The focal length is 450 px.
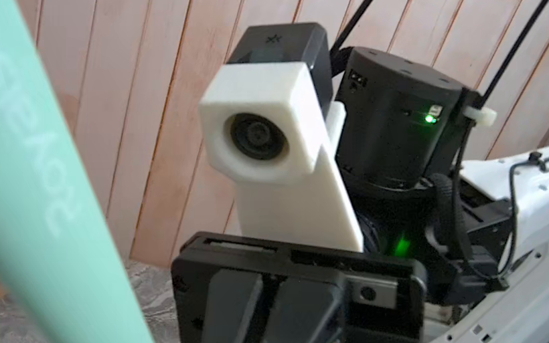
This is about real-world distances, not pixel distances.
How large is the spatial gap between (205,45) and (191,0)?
0.058m

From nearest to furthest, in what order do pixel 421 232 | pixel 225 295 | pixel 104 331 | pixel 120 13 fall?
1. pixel 104 331
2. pixel 225 295
3. pixel 421 232
4. pixel 120 13

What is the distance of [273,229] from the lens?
183 millimetres

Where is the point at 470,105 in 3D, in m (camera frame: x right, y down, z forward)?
(0.098, -0.032, 0.234)

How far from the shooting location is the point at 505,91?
672mm

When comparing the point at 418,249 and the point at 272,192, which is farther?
the point at 418,249

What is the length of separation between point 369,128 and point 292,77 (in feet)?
0.363

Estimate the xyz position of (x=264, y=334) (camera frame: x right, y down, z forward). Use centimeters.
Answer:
(-0.4, 4.9, 14.7)

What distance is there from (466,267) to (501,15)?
0.485m

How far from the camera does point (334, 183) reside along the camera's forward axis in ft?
0.512

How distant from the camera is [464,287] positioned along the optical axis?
0.874ft

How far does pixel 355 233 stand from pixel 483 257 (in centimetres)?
13.9

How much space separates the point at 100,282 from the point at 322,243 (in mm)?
122

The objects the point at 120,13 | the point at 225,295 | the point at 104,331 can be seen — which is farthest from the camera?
the point at 120,13

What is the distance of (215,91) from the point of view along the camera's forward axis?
0.132m

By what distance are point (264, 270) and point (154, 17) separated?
1.651 feet

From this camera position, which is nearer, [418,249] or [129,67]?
[418,249]

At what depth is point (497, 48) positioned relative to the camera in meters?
0.647

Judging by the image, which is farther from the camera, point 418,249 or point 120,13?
point 120,13

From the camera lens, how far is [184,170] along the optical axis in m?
0.676

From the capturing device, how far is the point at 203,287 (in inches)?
6.99

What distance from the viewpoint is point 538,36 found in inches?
25.35

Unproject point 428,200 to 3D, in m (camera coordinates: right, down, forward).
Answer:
(0.083, 0.015, 0.251)
